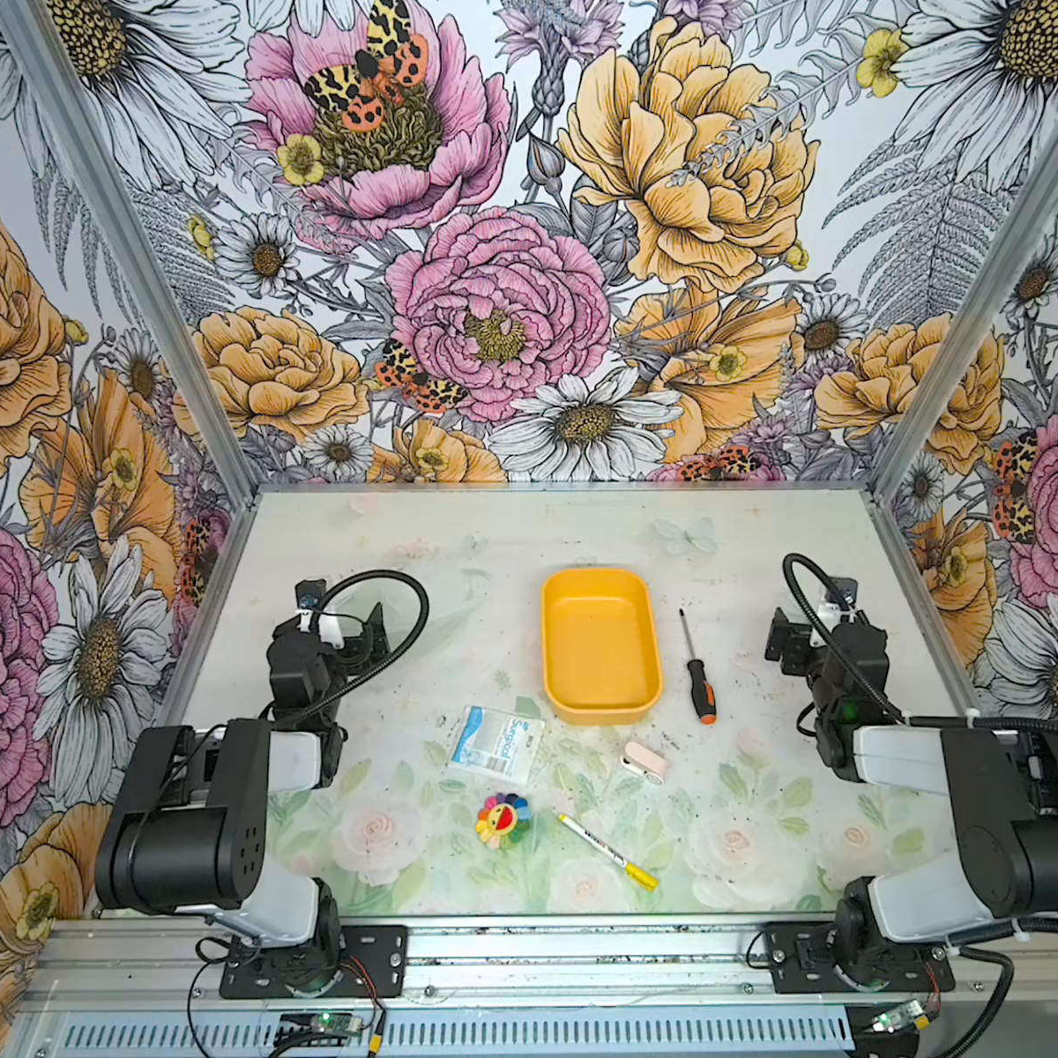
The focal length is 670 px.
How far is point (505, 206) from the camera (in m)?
0.900
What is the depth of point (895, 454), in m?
1.204
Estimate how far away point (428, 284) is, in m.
0.977
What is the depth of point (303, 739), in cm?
66.8
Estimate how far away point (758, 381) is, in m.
1.106
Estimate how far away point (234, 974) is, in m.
0.743
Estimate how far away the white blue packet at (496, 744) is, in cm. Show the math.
Actual size: about 8.7 cm
Edge pixels: (487, 775), (506, 712)
Size in pixels = sqrt((506 - 487)^2 + (775 - 712)^2) = 66 px
Depth = focal length * actual size / size in pixels = 670 * 8.7 / 66 = 88.3 cm
